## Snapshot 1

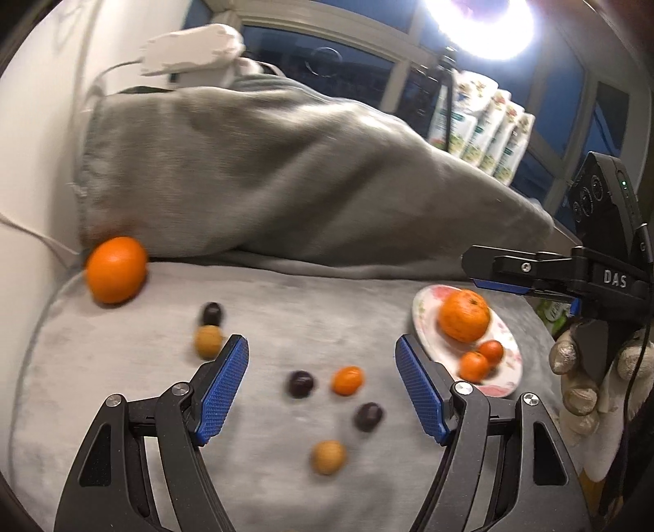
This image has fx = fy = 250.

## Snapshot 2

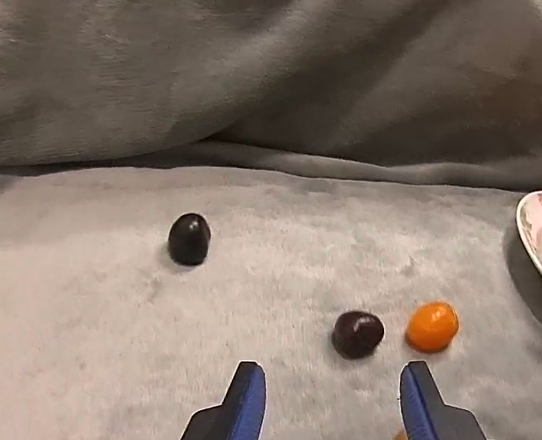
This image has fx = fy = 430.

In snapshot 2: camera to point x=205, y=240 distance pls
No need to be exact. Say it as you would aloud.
Twenty-three centimetres.
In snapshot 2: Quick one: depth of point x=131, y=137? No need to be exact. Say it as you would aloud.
Twenty-eight centimetres.
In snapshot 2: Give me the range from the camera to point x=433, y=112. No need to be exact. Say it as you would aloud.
Thirty-one centimetres.
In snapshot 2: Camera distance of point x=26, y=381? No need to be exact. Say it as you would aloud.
Sixteen centimetres.
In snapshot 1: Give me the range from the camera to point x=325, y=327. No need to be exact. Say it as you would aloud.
Twenty-six centimetres.
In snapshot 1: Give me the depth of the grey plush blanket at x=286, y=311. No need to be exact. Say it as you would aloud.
Twenty-six centimetres.
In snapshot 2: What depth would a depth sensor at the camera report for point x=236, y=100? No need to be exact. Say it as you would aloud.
Twenty-seven centimetres.
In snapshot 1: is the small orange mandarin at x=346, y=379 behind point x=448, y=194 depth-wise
Nope.
